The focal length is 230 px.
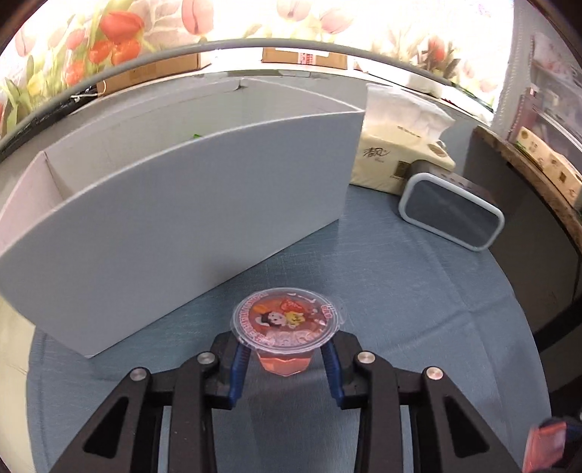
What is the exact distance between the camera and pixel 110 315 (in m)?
0.116

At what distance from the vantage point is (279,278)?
0.192m

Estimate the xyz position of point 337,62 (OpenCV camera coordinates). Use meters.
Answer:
(0.118, -0.446, 0.461)

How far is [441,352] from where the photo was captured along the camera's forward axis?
0.147 meters

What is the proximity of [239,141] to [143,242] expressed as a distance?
0.076 meters

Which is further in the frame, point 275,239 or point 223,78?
point 223,78

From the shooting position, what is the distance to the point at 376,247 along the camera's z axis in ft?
0.740

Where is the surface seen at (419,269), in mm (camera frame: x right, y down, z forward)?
(131, 31, 209)

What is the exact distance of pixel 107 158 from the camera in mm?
208

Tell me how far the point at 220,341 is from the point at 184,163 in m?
0.085

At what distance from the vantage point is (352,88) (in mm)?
361

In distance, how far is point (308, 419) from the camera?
0.378 feet

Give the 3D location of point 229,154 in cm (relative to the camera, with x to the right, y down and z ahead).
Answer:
(-3.3, -4.5, 11.7)

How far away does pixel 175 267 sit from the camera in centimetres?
13.8

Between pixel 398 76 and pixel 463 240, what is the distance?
431mm

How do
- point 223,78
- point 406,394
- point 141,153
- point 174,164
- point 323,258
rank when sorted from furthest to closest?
point 223,78, point 141,153, point 323,258, point 174,164, point 406,394

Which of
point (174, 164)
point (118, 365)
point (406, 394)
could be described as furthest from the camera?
point (118, 365)

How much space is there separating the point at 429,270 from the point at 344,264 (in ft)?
0.311

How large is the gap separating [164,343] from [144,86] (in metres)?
0.408

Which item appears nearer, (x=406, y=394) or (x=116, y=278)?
(x=406, y=394)

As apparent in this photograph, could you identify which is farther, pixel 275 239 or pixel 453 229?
pixel 453 229

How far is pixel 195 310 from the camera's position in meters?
0.164

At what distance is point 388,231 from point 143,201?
234mm
